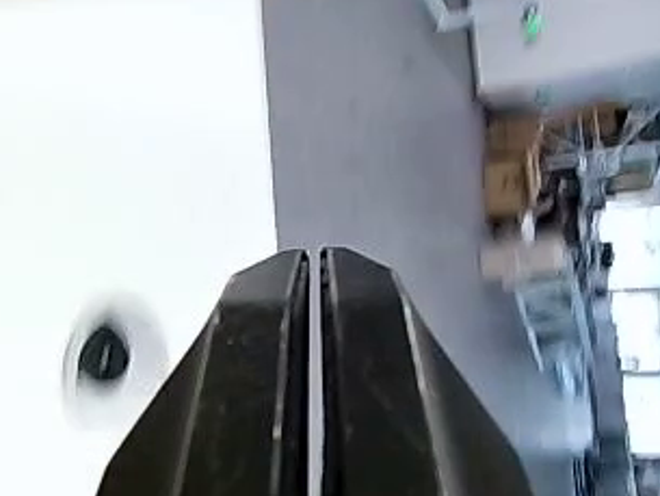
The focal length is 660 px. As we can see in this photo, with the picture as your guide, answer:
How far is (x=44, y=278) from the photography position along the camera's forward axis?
0.716 feet

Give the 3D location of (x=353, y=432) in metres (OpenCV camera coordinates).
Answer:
(0.002, 0.017, 0.061)

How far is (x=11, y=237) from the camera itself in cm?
20.9

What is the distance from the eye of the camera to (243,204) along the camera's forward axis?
338 millimetres

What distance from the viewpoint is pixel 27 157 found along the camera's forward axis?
0.717ft

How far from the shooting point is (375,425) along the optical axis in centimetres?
6.1

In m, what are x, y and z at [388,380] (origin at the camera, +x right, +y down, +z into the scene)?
(0.006, 0.013, 0.065)

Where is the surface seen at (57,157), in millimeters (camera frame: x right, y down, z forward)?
(-96, -32, 230)

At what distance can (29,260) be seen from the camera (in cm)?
21.4

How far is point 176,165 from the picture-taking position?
0.953 feet

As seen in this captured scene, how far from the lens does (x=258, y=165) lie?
0.356m

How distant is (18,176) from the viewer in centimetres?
21.5
